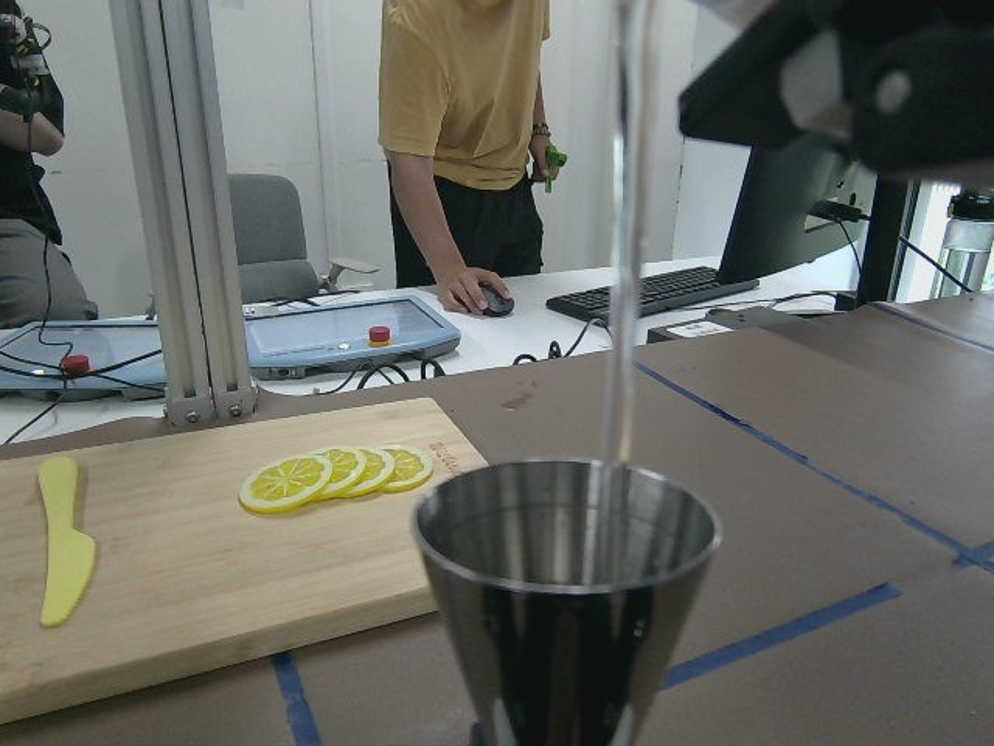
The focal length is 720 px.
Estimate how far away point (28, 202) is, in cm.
140.0
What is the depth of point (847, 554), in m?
0.441
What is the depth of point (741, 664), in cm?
35.4
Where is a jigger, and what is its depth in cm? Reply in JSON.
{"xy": [564, 566], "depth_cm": 14.4}
